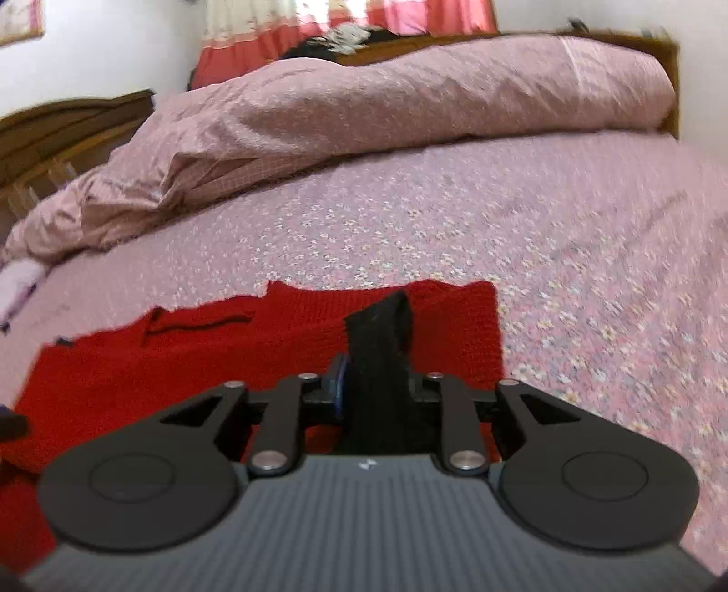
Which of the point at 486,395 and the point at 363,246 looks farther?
the point at 363,246

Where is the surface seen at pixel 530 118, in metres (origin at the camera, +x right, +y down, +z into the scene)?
(0.272, -0.273, 0.477)

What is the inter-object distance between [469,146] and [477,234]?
276mm

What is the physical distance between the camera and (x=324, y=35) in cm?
202.7

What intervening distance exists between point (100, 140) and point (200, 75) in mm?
1124

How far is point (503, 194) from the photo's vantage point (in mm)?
340

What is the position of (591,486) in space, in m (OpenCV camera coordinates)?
(0.039, 0.036, 0.042)

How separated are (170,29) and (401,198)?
268.8 centimetres

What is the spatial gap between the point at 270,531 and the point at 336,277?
255 millimetres

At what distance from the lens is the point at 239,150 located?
1.688 feet

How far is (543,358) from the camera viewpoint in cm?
16.5

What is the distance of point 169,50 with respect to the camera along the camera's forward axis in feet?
5.692

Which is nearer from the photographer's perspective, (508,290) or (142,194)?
(508,290)

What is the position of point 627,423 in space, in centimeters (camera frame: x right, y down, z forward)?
(12.5, 6.9, 11.7)

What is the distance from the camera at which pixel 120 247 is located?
558 millimetres

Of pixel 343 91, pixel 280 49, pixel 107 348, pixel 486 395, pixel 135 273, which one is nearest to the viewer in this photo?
pixel 486 395

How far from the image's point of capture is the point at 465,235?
292 mm

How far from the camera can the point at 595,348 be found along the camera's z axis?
15.8cm

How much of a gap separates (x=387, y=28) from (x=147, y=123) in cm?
188.9

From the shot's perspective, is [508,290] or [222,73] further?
[222,73]

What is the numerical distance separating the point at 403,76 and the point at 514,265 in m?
0.406

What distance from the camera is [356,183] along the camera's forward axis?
46.6 centimetres

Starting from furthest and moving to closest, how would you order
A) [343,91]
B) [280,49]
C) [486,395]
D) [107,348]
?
[280,49], [343,91], [107,348], [486,395]
